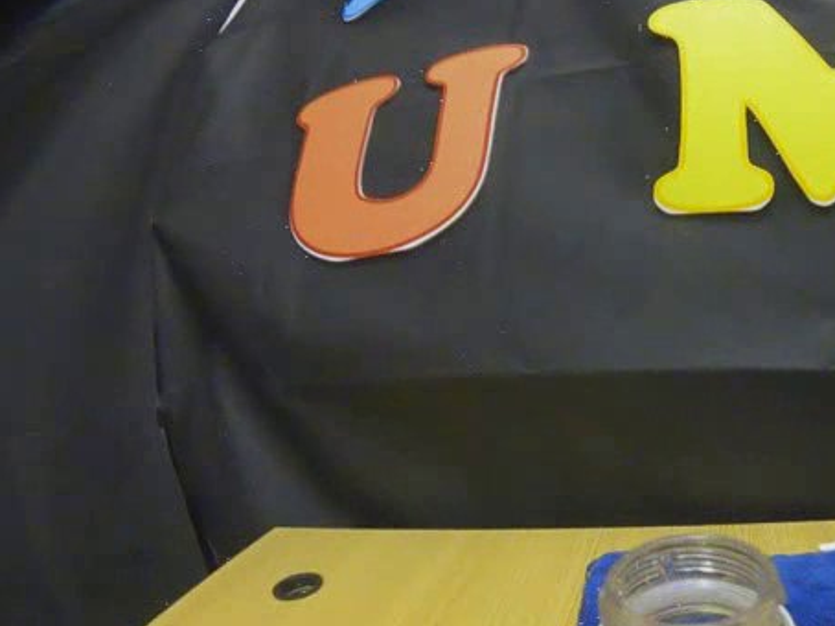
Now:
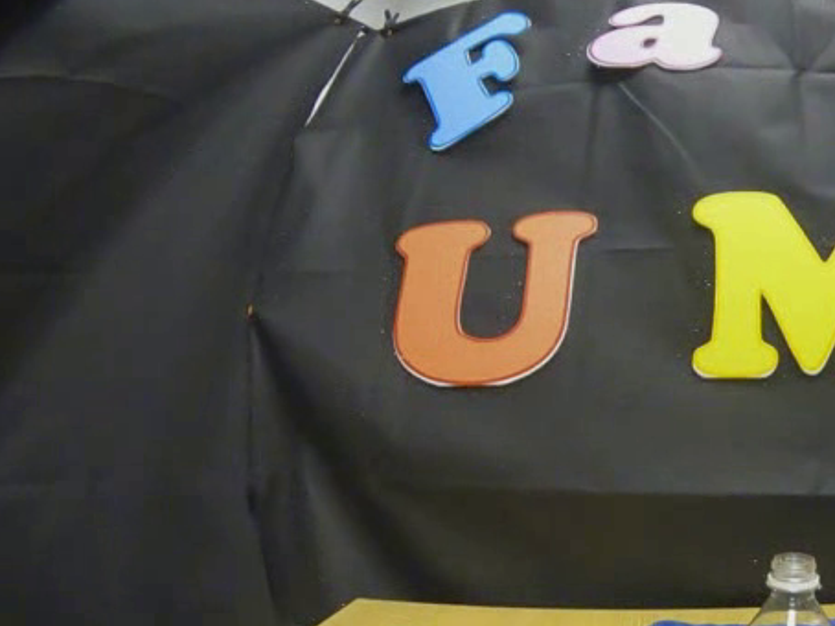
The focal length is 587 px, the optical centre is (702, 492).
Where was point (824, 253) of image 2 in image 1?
[833, 59]
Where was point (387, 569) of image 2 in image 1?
[311, 487]
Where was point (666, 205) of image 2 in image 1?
[616, 22]
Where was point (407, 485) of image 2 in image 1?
[314, 388]
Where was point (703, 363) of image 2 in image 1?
[669, 196]
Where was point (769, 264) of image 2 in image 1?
[756, 72]
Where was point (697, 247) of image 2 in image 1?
[657, 61]
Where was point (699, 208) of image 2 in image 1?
[658, 18]
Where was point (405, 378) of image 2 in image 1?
[301, 258]
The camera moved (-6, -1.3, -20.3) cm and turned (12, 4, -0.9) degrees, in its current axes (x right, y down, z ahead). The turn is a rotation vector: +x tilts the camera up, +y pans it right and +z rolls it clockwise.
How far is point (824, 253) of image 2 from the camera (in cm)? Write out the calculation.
Same point in image 1: (833, 59)
Lens distortion: too large to triangulate
Estimated depth ≈ 69.2 cm
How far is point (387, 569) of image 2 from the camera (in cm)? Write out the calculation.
Same point in image 1: (311, 487)
Lens distortion: too large to triangulate
Estimated depth ≈ 74.6 cm
